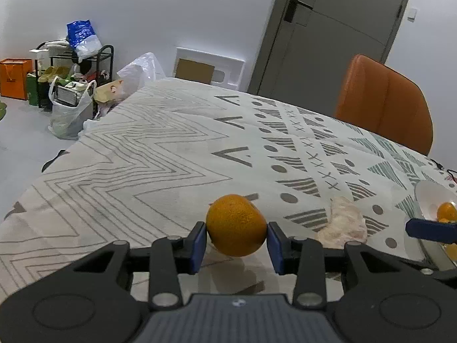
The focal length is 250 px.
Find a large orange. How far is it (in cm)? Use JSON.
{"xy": [235, 225], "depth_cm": 13.7}
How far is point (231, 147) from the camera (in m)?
0.286
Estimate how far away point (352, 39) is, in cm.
138.5
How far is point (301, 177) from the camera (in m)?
0.269
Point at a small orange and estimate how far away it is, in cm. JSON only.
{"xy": [447, 211], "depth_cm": 25.5}
